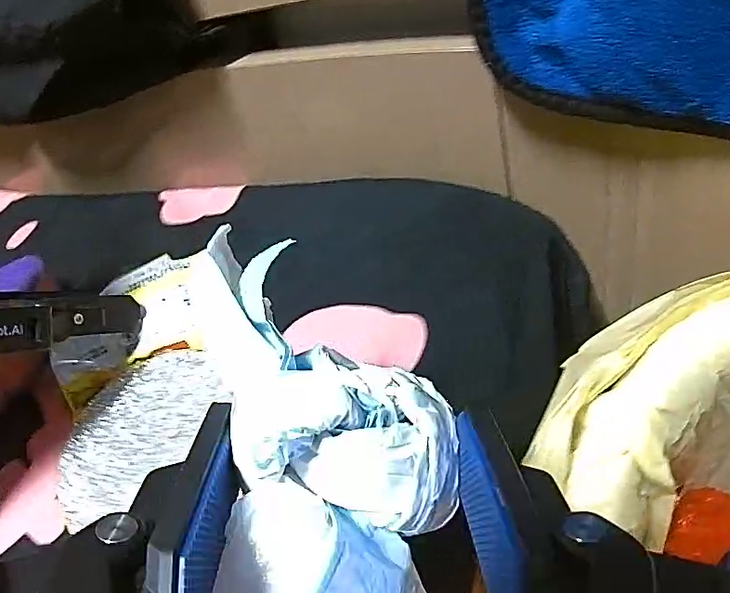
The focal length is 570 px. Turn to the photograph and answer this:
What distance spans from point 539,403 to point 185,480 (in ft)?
0.546

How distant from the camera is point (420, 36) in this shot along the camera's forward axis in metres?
0.248

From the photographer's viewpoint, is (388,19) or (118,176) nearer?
(388,19)

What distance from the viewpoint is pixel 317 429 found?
0.327 feet

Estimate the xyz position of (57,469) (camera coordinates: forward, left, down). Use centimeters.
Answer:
(24.1, 14.9, 8.6)

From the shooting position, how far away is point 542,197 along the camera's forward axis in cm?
27.2

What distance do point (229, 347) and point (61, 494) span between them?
0.166 meters

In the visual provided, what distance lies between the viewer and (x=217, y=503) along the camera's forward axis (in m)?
0.091

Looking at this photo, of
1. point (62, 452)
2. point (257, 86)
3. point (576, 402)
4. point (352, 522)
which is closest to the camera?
point (352, 522)

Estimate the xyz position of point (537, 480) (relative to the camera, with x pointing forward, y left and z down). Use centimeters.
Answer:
(9.2, -3.0, 3.2)

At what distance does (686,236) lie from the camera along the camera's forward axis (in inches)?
9.73

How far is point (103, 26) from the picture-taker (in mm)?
258

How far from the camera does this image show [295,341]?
260 millimetres

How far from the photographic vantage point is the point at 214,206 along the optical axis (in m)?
0.359

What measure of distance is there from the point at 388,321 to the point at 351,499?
0.488ft

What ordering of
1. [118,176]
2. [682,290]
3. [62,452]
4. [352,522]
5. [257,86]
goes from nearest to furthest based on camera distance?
1. [352,522]
2. [682,290]
3. [62,452]
4. [257,86]
5. [118,176]

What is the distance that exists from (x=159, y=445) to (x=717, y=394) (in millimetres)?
233

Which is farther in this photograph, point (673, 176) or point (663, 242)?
point (663, 242)

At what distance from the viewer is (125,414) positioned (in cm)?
24.1

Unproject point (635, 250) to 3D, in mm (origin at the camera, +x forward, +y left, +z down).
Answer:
(267, -138, -22)

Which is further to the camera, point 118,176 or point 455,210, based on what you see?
point 118,176

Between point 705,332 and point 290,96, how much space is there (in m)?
0.236

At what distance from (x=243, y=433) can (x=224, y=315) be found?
0.041 m
